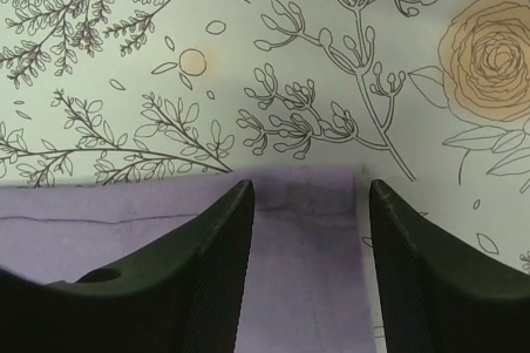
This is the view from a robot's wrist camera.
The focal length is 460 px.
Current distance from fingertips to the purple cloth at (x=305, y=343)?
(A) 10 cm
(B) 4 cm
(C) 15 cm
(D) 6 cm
D
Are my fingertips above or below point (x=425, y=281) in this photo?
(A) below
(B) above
B
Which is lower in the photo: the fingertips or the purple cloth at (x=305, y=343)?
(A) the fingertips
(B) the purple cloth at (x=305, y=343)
B
